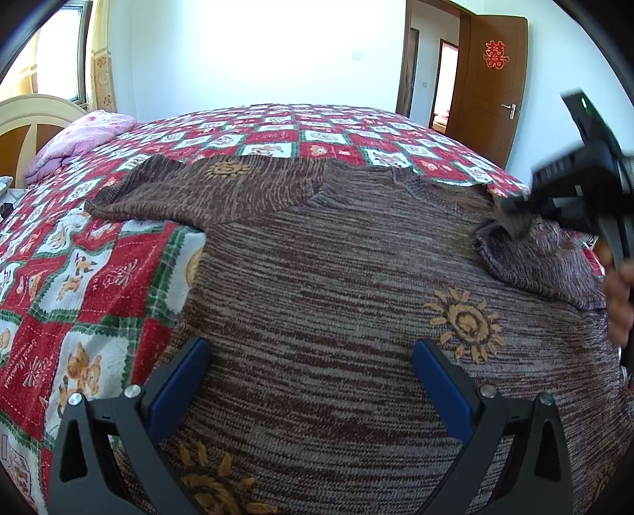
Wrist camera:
<question>Which has the larger depth value, the spot at (436, 379) or the spot at (377, 281)?</question>
<answer>The spot at (377, 281)</answer>
<question>Tell me if the spot at (331, 88) is beyond 110 centimetres from the camera.</question>
<answer>Yes</answer>
<question>In terms of distance from the camera, does the spot at (298, 365) exceed the spot at (248, 153)?</question>
<answer>No</answer>
<question>Tell me the distance from the camera to the spot at (106, 298). (in cm) Roughly is fine. Write numbers in words.</question>
<answer>Twelve centimetres</answer>
<question>Camera-to-spot at (312, 460) range in cm? Roughly is fine. Write numbers in words.</question>
<answer>Seven centimetres</answer>
